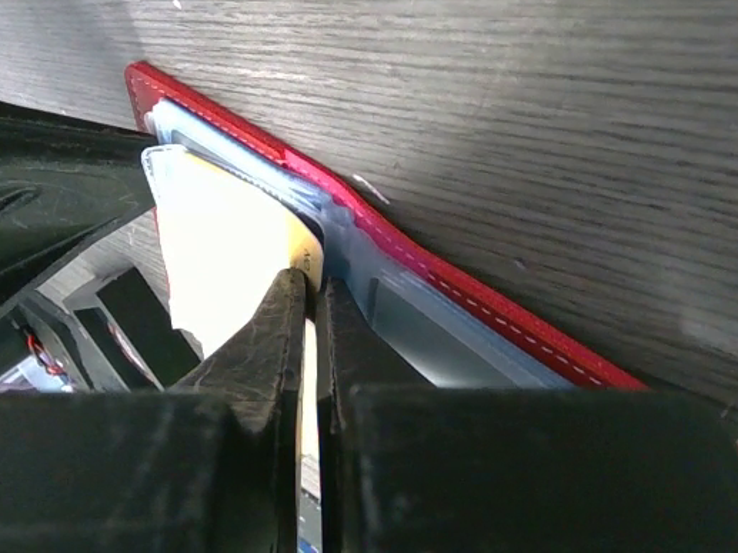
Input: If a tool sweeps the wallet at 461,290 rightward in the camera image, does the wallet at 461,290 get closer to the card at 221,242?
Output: No
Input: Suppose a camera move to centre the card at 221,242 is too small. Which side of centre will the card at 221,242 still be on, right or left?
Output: Left
